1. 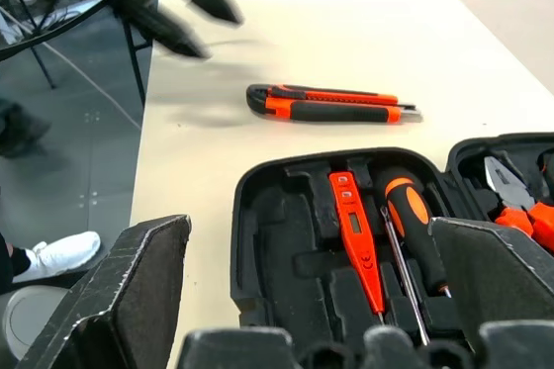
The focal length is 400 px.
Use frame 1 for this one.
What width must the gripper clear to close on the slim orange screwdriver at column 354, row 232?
1.8 cm.
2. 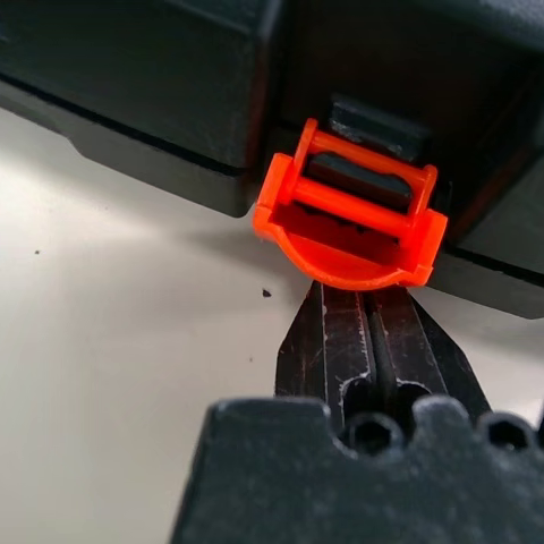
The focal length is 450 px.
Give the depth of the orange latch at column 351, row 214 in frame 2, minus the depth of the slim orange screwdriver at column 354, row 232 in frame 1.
-17.6 cm.
